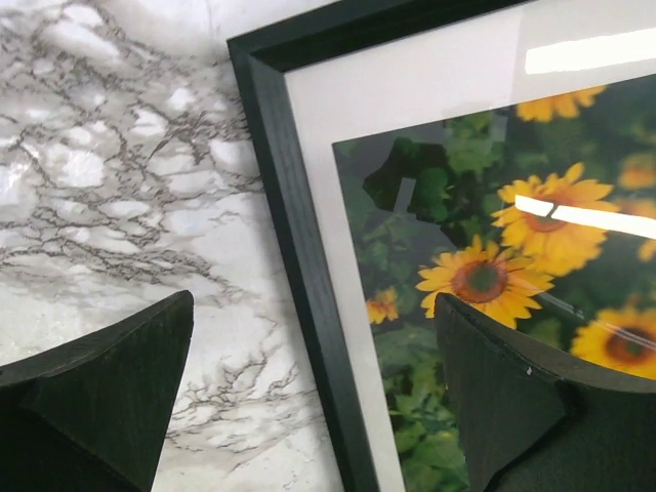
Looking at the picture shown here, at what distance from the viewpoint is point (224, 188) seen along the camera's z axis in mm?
259

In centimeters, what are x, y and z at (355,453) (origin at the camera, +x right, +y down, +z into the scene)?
(1.8, 15.5, 30.6)

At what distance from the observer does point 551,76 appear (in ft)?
0.779

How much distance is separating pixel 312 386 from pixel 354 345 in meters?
0.051

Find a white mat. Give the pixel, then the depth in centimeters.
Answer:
[410, 92], 25.4 centimeters

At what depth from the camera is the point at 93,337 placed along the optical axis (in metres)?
0.098

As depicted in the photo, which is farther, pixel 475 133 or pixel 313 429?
pixel 313 429

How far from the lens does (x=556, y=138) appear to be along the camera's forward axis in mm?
240

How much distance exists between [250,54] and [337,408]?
245 mm

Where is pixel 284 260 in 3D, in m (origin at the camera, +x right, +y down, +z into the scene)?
(-0.032, 0.007, 0.270)

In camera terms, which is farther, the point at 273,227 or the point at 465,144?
the point at 273,227

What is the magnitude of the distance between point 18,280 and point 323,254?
7.00 inches

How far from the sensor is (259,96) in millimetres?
243

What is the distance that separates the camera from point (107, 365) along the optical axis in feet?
0.298

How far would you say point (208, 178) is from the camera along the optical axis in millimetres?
254

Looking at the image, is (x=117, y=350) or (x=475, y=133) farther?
(x=475, y=133)

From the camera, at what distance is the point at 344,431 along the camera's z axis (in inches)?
11.77

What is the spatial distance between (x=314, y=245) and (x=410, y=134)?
96 millimetres
